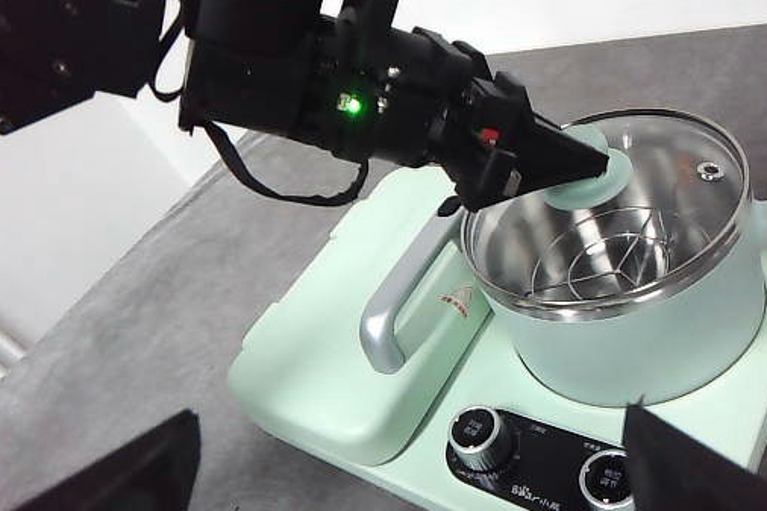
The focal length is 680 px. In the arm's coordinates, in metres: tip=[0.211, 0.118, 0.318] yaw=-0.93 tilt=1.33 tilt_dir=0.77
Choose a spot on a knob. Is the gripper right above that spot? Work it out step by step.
Knob: pixel (481, 438)
Going straight down, the gripper lands: below the image
Gap right in the image ≈ -0.062 m
Gap up in the image ≈ 0.173 m
Image right, in the arm's axes = (cos(yaw), sin(yaw)) = (cos(-0.93), sin(-0.93)) = (0.598, -0.802)
Image up, in the arm's axes = (-sin(yaw), cos(yaw)) = (0.802, 0.598)
Move = gap right * image right + gap up * image up = -0.062 * (0.598, -0.802) + 0.173 * (0.802, 0.598) = (0.102, 0.153) m
New position = tip + move = (0.211, 0.118) + (0.102, 0.153) = (0.313, 0.271) m
Distance to move = sqrt(0.102^2 + 0.153^2) = 0.184 m
Lined up (within 0.02 m)? 0.184 >= 0.02, so no
